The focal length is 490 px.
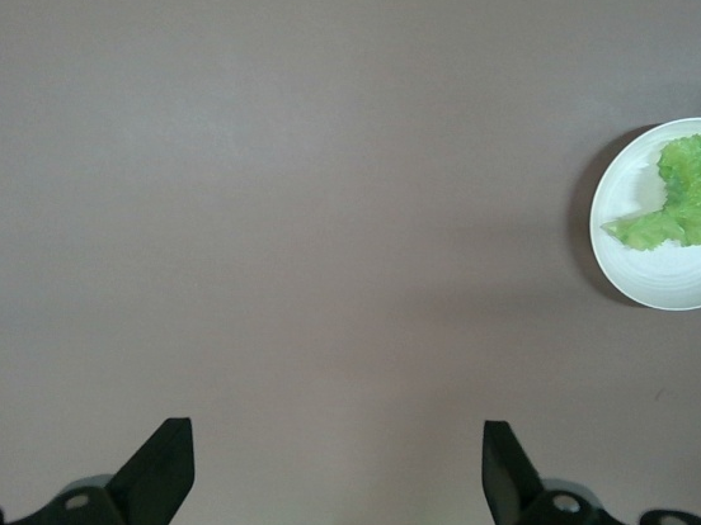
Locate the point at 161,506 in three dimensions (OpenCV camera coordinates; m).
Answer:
(-0.050, 0.065, 0.132)

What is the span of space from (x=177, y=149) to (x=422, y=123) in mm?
294

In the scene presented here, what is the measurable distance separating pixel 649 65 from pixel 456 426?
498mm

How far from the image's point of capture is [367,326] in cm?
62.4

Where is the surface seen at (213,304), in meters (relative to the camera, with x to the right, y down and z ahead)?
(-0.172, 0.054, 0.630)

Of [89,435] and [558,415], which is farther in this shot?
[89,435]

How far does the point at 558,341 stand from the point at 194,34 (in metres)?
0.57

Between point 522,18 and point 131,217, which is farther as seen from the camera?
point 131,217

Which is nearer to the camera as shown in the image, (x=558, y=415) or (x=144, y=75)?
(x=144, y=75)

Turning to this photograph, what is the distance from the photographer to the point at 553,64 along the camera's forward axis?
55.5cm

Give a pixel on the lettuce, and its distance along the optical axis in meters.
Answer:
(683,195), 0.556 meters

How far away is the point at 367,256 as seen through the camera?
0.61 m

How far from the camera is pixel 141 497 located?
0.12 metres

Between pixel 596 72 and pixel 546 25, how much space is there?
0.08 metres

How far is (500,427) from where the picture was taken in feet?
0.47

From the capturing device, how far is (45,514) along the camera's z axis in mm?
106

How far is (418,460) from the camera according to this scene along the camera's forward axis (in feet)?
2.15

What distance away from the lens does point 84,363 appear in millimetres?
655
